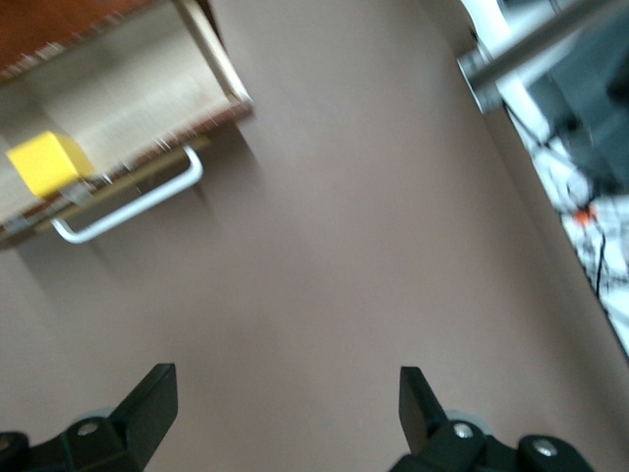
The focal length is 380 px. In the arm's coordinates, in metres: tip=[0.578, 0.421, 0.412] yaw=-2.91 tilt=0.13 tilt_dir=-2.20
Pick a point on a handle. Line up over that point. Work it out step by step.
Handle: pixel (187, 179)
Going straight down, the gripper lands at: (280, 268)
Error right in the image ≈ -0.103 m
Error up in the image ≈ 0.118 m
Image right, in the arm's axes = (cos(yaw), sin(yaw)) = (cos(-2.91), sin(-2.91)) = (-0.973, -0.230)
Image up, in the arm's axes = (-sin(yaw), cos(yaw)) = (0.230, -0.973)
Move = error right · image right + error up · image up = -0.103 · (-0.973, -0.230) + 0.118 · (0.230, -0.973) = (0.127, -0.091) m
New position = tip + move = (0.578, 0.421) + (0.127, -0.091) = (0.705, 0.330) m
Distance to move = √(0.127² + (-0.091)²) = 0.156 m
Lined up before the move (within 0.02 m)? 0.156 ≥ 0.02, so no
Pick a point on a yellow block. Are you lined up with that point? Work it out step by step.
Yellow block: pixel (49, 161)
Going straight down, the gripper lands at: (280, 268)
Error right in the image ≈ -0.228 m
Error up in the image ≈ 0.132 m
Image right, in the arm's axes = (cos(yaw), sin(yaw)) = (cos(-2.91), sin(-2.91)) = (-0.973, -0.230)
Image up, in the arm's axes = (-sin(yaw), cos(yaw)) = (0.230, -0.973)
Move = error right · image right + error up · image up = -0.228 · (-0.973, -0.230) + 0.132 · (0.230, -0.973) = (0.252, -0.076) m
New position = tip + move = (0.578, 0.421) + (0.252, -0.076) = (0.830, 0.345) m
Distance to move = √(0.252² + (-0.076)²) = 0.263 m
Lined up (within 0.02 m)? 0.263 ≥ 0.02, so no
